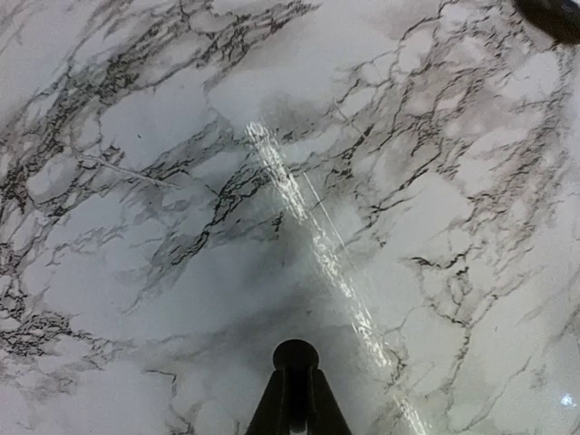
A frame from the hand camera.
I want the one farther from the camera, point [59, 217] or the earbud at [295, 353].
Point [59, 217].
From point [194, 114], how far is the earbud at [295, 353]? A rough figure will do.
11 cm.
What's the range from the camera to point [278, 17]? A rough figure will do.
13 cm.
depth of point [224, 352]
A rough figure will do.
12 cm.
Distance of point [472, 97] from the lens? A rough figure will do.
13 cm.
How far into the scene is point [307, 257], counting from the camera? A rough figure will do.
12 cm.
